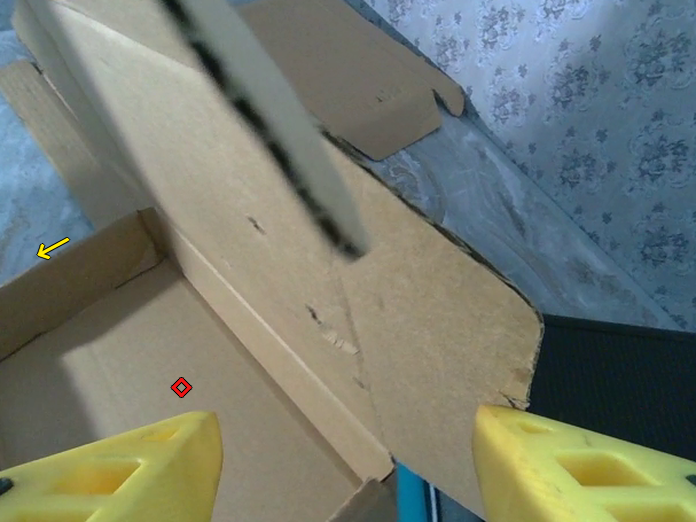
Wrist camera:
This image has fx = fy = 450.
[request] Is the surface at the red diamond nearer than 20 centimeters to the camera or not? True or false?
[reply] False.
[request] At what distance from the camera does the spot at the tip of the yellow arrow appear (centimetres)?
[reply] Looks like 38.4 centimeters.
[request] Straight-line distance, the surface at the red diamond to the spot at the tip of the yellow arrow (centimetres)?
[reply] 19.9 centimeters
